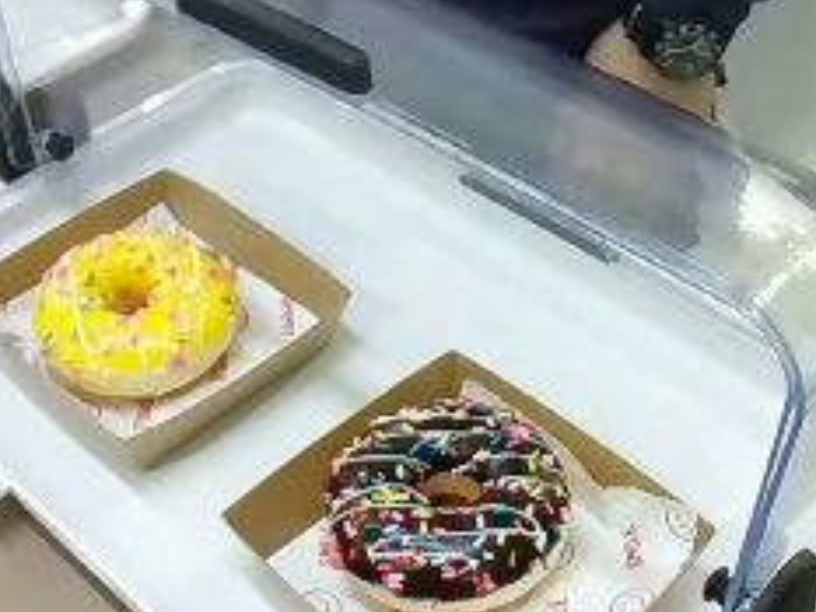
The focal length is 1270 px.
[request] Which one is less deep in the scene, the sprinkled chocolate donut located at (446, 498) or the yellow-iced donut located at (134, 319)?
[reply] The sprinkled chocolate donut
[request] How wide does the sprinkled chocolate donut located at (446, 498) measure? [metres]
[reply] 0.091 meters
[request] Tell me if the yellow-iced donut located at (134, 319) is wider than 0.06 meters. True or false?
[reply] True
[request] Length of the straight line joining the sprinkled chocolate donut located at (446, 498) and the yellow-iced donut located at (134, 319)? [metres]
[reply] 0.173 meters
